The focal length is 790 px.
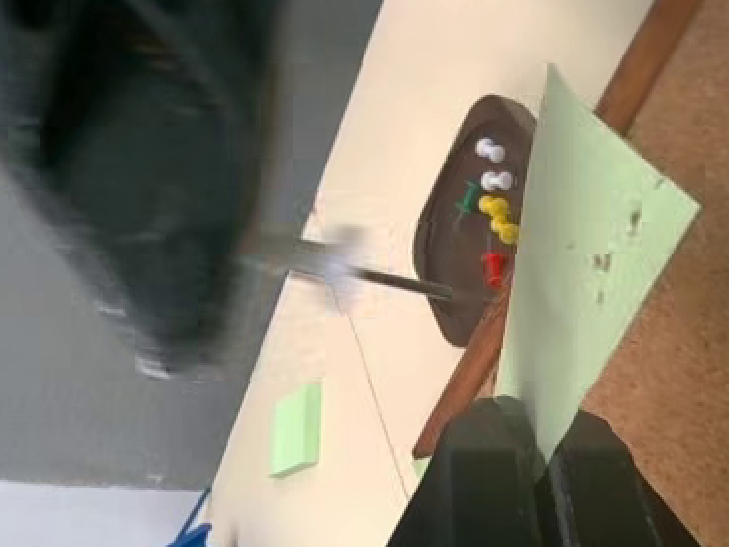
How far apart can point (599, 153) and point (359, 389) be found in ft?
1.281

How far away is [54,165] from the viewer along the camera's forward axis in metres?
0.066

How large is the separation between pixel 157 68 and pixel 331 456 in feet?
1.437

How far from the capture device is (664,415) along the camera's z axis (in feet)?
0.655

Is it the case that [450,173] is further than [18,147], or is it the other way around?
[450,173]

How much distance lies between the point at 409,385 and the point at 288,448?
0.192m

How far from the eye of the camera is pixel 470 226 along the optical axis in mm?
333

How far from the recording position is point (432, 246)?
364 millimetres

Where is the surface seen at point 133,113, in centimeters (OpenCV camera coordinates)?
(-1.8, -1.3, 6.7)

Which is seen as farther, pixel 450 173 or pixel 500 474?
pixel 450 173

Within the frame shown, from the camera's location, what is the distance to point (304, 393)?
1.794ft

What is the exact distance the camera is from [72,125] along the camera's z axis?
0.066m

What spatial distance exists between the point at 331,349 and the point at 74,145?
0.453 m

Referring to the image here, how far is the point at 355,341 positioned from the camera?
47.3 centimetres

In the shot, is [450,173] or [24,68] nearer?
[24,68]

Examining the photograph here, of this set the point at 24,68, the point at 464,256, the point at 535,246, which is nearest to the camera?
the point at 24,68

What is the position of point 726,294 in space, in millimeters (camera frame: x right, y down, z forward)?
(91, 5, 188)

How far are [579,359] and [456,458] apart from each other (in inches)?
0.61

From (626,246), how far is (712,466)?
0.138 meters

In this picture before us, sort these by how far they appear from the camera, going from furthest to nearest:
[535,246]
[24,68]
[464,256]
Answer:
[464,256]
[535,246]
[24,68]

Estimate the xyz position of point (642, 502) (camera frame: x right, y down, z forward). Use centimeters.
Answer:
(2.5, 2.1, 6.7)

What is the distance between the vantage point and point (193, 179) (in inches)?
2.68

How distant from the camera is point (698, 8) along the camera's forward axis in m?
0.222
